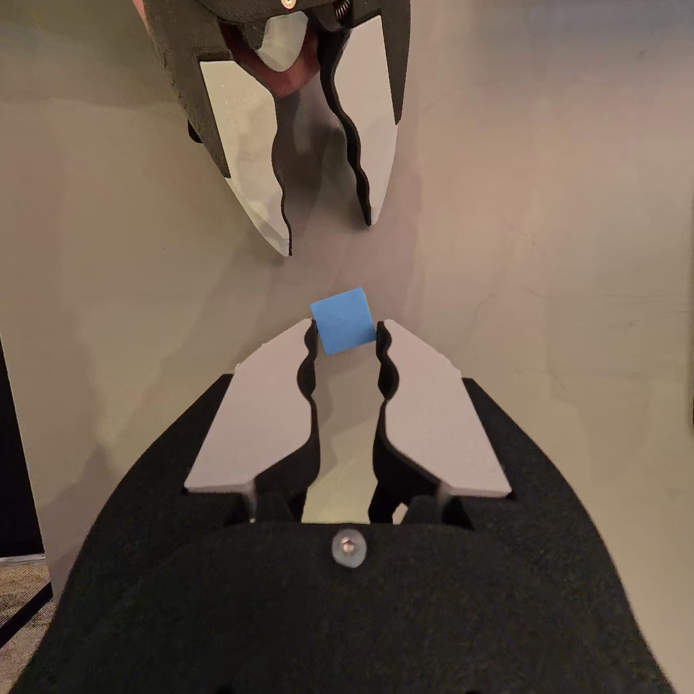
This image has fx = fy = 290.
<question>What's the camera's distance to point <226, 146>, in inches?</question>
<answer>5.2 in.</answer>
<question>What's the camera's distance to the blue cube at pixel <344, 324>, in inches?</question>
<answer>5.2 in.</answer>
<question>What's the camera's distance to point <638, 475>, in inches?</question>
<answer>9.1 in.</answer>
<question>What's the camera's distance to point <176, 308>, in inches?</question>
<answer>8.0 in.</answer>
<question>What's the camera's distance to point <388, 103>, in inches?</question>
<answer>5.7 in.</answer>
